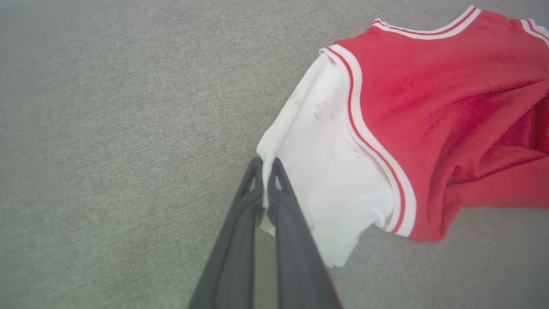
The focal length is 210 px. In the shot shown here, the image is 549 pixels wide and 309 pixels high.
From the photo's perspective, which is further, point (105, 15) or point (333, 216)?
point (105, 15)

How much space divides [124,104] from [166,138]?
4.6cm

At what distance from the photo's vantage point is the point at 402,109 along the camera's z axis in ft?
0.553

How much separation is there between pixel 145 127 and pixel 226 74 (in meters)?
0.075

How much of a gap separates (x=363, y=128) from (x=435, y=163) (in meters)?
0.059

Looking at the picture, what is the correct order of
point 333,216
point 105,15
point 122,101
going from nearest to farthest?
point 333,216 < point 122,101 < point 105,15

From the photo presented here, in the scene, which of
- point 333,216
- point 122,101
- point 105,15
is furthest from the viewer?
point 105,15

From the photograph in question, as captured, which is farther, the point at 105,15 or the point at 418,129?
the point at 105,15

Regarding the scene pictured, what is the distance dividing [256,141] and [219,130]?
2.9 cm

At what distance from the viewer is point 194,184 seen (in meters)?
0.145

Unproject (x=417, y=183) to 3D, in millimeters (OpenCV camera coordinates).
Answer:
(100, 24, 142)

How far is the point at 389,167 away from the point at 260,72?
0.126m

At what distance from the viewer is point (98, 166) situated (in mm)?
143

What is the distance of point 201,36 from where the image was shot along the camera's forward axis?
0.616ft

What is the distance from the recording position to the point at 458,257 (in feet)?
0.511

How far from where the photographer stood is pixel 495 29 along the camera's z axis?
215 millimetres

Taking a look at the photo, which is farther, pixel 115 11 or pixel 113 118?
pixel 115 11

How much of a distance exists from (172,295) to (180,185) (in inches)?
2.69

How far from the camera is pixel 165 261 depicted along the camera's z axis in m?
0.131

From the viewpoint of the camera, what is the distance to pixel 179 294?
0.415ft

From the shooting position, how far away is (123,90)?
6.42 inches

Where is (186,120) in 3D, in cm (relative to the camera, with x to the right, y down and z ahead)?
(-6.6, -2.1, 15.9)

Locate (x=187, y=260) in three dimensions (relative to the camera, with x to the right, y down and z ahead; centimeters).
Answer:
(-5.5, 7.2, 13.2)
